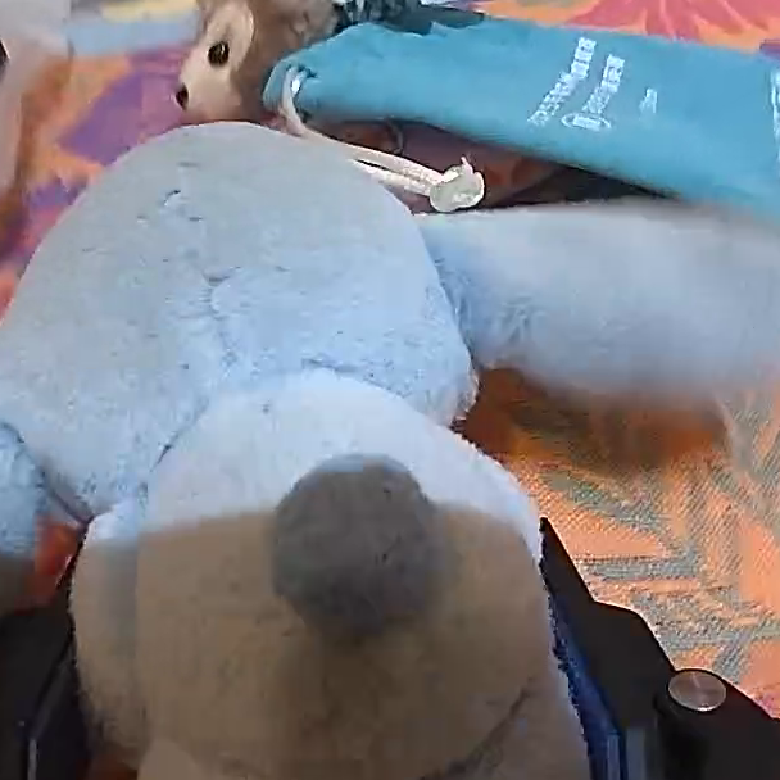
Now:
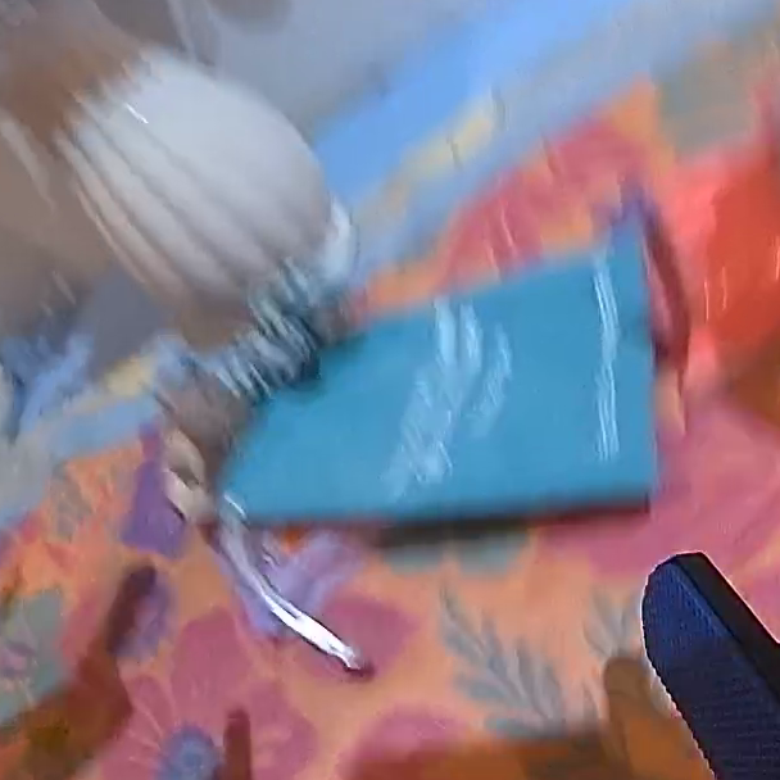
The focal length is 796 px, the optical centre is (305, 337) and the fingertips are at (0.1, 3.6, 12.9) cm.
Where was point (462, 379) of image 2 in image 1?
[603, 90]
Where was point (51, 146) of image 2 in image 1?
out of view
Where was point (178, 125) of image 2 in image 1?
out of view
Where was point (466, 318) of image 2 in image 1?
[608, 53]
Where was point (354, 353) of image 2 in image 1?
[472, 26]
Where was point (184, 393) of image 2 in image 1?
out of view
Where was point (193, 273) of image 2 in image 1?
out of view
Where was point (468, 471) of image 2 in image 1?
[625, 137]
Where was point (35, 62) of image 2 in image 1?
out of view
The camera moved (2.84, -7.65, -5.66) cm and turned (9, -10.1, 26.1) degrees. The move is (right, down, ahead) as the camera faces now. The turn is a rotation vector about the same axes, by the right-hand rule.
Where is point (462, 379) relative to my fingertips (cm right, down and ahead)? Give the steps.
Same point in image 1: (603, 90)
Lens distortion: too large to triangulate
Depth ≈ 22.2 cm
Right of the camera = (x − centre x) × depth ÷ focal length = (462 − 305) × 22.2 ÷ 796 = 4.4 cm
Down from the camera = (y − centre y) × depth ÷ focal length = (379 − 337) × 22.2 ÷ 796 = 1.2 cm
Offset = (right, down, depth) − fingertips = (4.4, 1.2, 22.2) − (0.1, 3.6, 12.9) = (4.3, -2.4, 9.3) cm
Between the fingers? no
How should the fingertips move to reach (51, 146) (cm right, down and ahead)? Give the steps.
Same point in image 1: out of view, so can't triangulate
Depth ≈ 28.7 cm
Right of the camera ≈ -9.7 cm
Down from the camera ≈ -7.3 cm
Offset = (right, down, depth) − fingertips = (-9.7, -7.3, 28.7) − (0.1, 3.6, 12.9) = (-9.8, -10.9, 15.8) cm
Between the fingers? no
